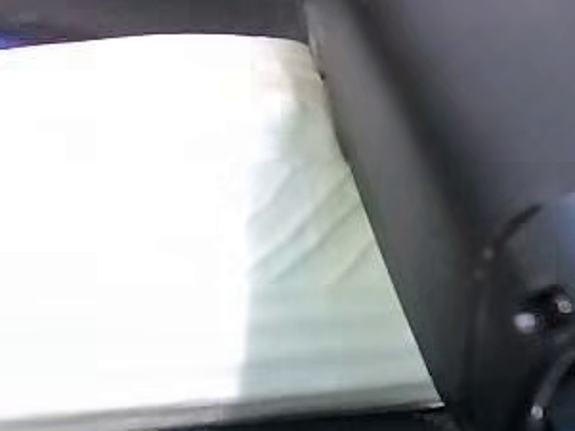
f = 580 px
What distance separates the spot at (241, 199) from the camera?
Close to 94mm.
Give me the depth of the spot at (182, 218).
It's roughly 94mm from the lens.
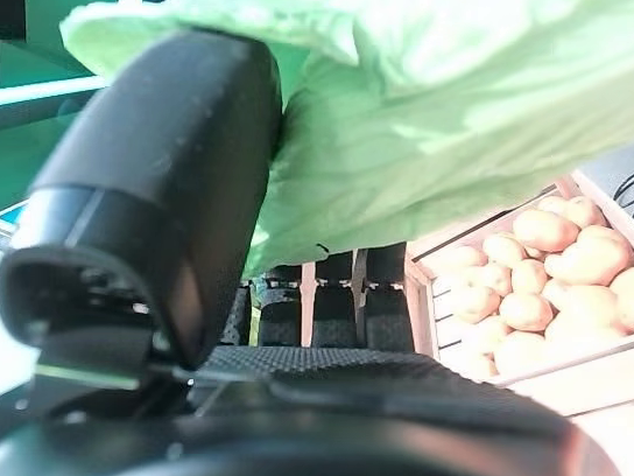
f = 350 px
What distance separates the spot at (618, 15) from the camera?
Close to 97mm.
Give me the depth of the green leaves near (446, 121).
It's roughly 99mm from the lens.
